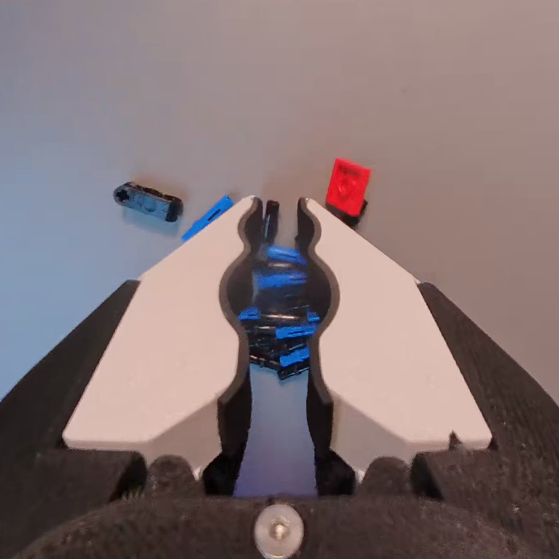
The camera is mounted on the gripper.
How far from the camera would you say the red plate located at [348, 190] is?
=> Roughly 0.147 meters.
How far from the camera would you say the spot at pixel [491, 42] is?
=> Roughly 0.129 meters.
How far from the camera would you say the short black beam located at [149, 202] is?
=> Roughly 0.150 meters.
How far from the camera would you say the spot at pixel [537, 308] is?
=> Roughly 0.165 meters.
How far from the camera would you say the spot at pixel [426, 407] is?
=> Roughly 0.071 meters.
